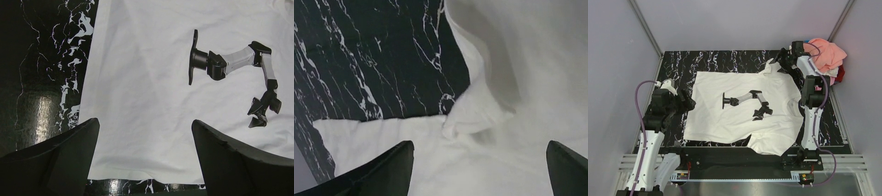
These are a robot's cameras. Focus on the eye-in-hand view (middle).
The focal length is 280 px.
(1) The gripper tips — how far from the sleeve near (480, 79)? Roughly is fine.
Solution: 7 cm
